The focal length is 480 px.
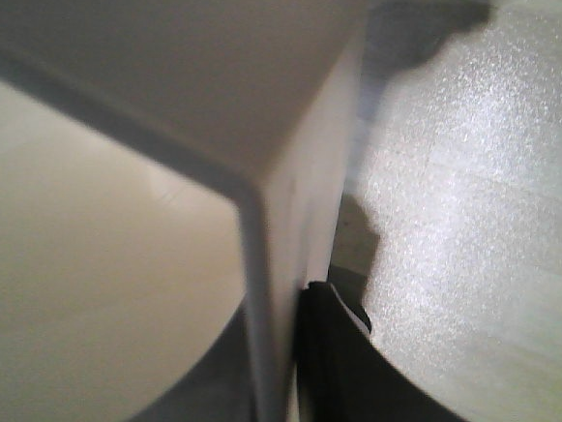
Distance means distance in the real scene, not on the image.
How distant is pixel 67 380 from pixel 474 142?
524 mm

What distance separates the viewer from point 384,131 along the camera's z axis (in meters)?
0.634

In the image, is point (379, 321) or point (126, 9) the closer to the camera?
point (126, 9)

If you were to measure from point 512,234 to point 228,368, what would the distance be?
0.618 meters

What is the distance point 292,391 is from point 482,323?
58.5 cm

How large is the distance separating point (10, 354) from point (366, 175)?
0.481 m

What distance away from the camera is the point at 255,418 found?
64mm

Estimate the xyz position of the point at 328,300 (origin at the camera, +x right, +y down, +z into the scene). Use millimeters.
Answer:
(10, 19, 104)

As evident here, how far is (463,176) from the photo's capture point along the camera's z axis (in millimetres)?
605

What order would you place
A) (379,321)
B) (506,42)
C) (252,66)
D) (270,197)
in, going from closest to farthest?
(270,197)
(252,66)
(506,42)
(379,321)

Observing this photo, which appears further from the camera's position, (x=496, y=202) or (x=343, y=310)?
(x=496, y=202)

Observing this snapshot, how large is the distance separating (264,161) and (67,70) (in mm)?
27

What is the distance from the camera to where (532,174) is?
592 millimetres

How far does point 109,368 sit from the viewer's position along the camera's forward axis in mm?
256

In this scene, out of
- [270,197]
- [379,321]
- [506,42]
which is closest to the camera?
[270,197]

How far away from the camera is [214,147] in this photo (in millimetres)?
59

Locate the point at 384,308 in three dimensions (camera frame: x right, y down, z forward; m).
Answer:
(0.146, 0.137, 0.678)

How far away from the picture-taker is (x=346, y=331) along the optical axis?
91mm

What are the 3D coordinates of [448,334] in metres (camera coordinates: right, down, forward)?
(0.230, 0.169, 0.664)

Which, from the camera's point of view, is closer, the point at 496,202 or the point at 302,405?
the point at 302,405

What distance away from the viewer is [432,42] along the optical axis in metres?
0.594

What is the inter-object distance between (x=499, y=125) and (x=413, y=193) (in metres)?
0.132

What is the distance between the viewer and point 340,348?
0.277 feet
